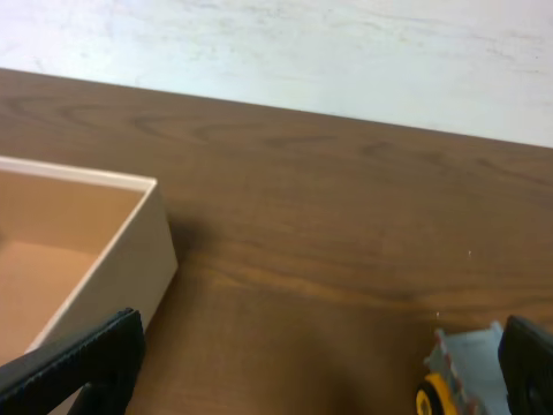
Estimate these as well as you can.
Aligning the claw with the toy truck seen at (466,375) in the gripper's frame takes 0.091 m to the right and 0.116 m down.
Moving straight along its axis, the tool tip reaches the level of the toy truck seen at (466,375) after 0.092 m.
